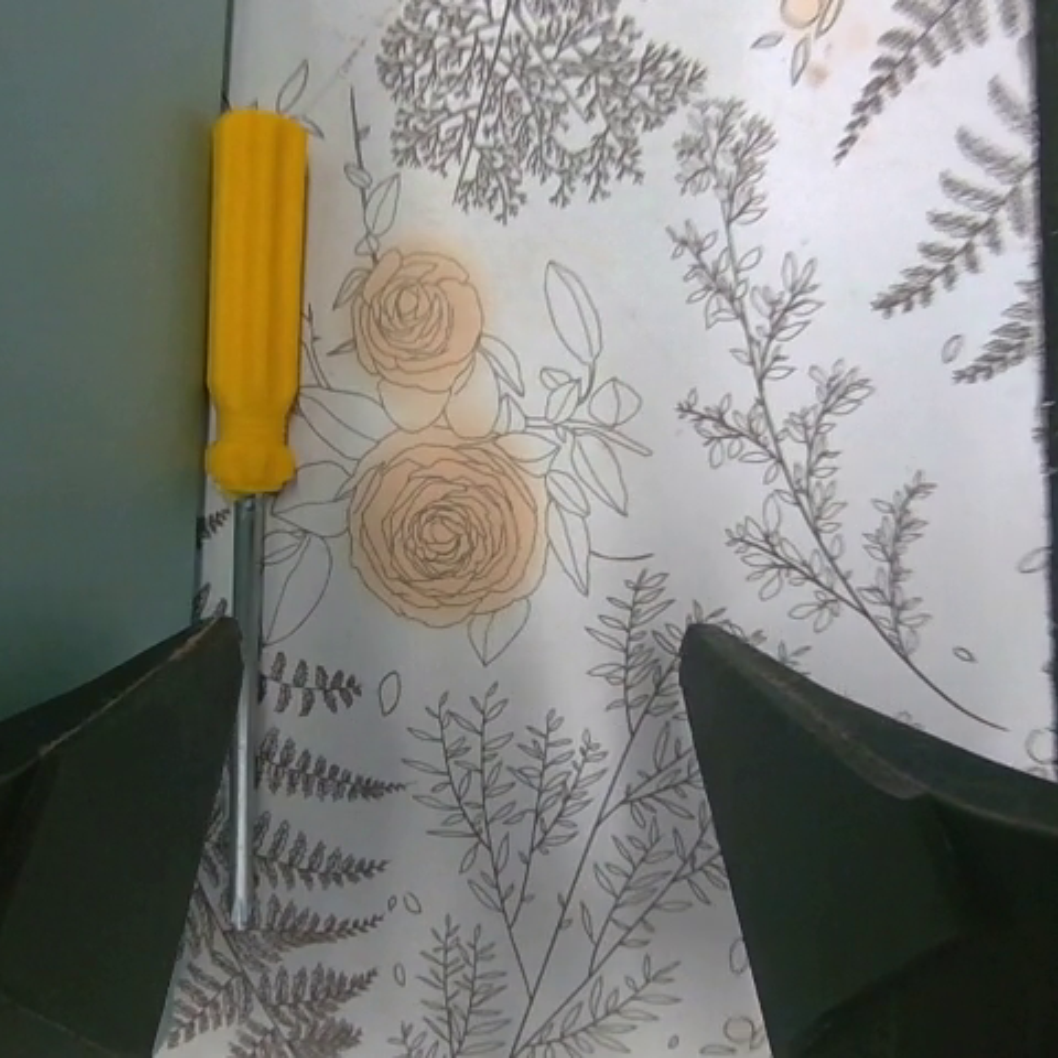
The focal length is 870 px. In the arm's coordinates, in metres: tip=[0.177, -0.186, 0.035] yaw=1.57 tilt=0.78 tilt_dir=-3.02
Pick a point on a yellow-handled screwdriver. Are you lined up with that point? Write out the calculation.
Yellow-handled screwdriver: pixel (256, 148)
Where the gripper would land if lowered straight down: (475, 614)
Gap right in the image ≈ -0.038 m
Gap up in the image ≈ 0.086 m
Image right, in the arm's axes = (cos(yaw), sin(yaw)) = (cos(1.57), sin(1.57)) = (0.001, 1.000)
Image up, in the arm's axes = (-sin(yaw), cos(yaw)) = (-1.000, 0.001)
Move = gap right * image right + gap up * image up = -0.038 * (0.001, 1.000) + 0.086 * (-1.000, 0.001) = (-0.086, -0.038) m
Goal = tip + move = (0.177, -0.186) + (-0.086, -0.038) = (0.091, -0.224) m
Distance to move = sqrt((-0.086)^2 + (-0.038)^2) = 0.094 m
Lined up (within 0.02 m)? 0.094 >= 0.02, so no
